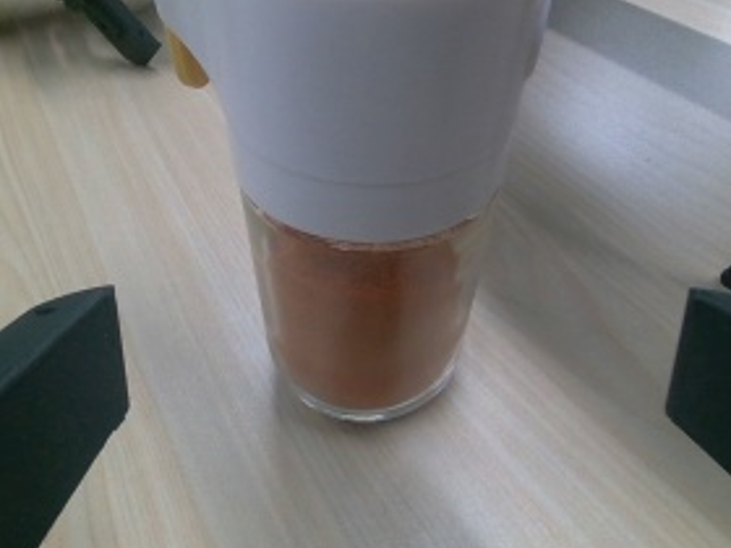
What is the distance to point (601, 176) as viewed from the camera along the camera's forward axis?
294 millimetres

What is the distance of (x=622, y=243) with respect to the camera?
0.26 m

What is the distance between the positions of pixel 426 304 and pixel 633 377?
10.2 cm

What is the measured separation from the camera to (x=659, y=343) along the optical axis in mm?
221

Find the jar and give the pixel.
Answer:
(366, 191)

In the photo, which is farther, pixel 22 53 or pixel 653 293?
pixel 22 53

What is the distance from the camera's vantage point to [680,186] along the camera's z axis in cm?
29.0

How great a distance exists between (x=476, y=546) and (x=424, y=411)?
0.152 ft

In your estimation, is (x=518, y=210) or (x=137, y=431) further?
(x=518, y=210)

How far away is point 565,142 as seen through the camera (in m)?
0.32

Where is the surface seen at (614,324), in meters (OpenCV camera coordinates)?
(0.098, 0.020, 0.228)

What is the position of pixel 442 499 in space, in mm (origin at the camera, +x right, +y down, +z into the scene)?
(24, 70, 177)

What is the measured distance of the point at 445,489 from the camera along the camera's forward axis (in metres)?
0.18

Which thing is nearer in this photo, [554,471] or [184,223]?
[554,471]

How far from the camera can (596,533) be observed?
172mm

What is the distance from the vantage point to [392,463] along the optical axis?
7.28 inches

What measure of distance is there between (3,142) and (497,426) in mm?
292

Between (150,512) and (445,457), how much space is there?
0.09 m
